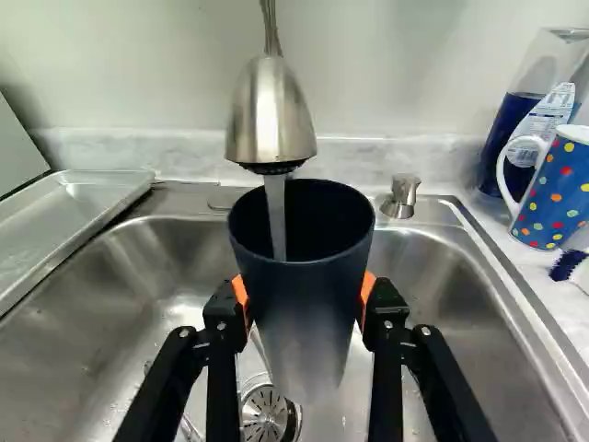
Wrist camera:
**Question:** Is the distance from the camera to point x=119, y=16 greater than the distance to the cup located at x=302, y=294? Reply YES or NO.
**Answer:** YES

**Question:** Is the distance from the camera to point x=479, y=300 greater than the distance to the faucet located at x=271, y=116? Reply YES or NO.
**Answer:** YES

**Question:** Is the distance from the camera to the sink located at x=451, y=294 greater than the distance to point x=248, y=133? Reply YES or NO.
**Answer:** YES

